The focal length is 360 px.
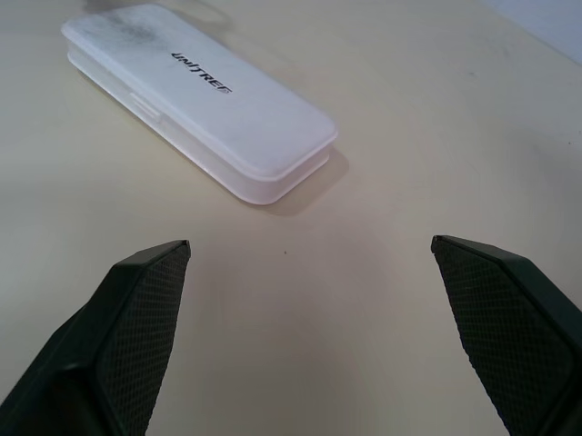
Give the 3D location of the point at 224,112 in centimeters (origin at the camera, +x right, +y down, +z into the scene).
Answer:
(-3.5, -6.0, 20.3)

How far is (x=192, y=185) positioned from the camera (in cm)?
20.0

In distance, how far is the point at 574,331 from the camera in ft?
0.189

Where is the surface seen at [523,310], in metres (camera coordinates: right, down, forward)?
(0.043, 0.017, 0.065)

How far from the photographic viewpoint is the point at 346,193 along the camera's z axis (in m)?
0.229

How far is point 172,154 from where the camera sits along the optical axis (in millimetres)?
211

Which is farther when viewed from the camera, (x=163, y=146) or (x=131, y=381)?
(x=163, y=146)

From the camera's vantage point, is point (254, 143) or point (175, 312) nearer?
point (175, 312)

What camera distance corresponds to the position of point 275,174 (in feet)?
0.603

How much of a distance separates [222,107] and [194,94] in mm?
19

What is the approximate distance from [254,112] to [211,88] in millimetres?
31

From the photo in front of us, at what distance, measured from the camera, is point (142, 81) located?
0.204 meters

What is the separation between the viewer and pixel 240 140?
0.632 feet

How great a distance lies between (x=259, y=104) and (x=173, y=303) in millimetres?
153

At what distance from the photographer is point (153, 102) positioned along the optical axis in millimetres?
201

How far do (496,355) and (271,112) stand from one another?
0.572ft

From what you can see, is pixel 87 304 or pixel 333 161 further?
pixel 333 161

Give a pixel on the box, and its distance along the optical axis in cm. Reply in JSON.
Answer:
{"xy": [203, 94], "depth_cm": 20.8}
